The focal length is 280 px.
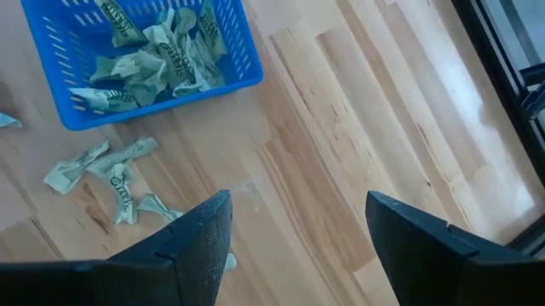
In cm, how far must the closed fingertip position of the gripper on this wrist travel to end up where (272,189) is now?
17.6

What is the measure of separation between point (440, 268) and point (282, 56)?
263 mm

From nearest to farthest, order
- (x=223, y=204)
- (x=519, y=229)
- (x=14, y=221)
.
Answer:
(x=223, y=204) → (x=14, y=221) → (x=519, y=229)

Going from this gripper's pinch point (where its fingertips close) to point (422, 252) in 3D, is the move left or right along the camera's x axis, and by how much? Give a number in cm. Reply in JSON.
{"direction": "right", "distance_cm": 2.8}

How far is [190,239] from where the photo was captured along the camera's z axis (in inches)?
2.65

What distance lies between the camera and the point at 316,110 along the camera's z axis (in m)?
0.296

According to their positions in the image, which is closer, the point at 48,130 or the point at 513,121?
the point at 48,130

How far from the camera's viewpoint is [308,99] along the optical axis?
295 millimetres

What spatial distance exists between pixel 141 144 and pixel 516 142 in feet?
1.449

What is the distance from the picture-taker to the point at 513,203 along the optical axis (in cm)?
34.5

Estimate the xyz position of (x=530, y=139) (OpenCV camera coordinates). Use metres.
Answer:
(0.318, -0.018, 0.341)

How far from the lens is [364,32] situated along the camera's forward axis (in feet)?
1.023

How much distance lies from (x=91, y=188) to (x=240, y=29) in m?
0.195

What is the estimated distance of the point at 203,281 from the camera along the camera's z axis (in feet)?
0.246

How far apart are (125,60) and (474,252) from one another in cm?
26.5

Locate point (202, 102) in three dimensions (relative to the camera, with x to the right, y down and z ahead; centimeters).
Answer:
(-7.3, -5.2, 27.2)

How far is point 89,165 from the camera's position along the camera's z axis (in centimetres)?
24.0

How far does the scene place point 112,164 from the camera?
0.800ft

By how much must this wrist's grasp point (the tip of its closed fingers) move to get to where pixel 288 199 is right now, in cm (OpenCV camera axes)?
(0.2, 2.8, 17.7)

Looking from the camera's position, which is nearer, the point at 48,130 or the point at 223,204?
the point at 223,204

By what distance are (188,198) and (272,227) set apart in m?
0.089

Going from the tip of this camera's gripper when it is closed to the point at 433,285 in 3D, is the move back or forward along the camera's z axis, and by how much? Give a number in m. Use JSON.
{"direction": "back", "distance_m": 0.041}

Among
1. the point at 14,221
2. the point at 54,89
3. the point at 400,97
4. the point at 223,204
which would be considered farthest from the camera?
the point at 400,97

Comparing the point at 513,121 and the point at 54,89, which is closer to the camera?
the point at 54,89

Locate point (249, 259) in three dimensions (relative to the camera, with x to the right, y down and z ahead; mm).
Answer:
(-26, 106, 276)

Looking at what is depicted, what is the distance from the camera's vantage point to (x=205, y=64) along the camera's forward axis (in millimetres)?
258

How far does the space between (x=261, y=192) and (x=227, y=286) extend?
0.320 feet
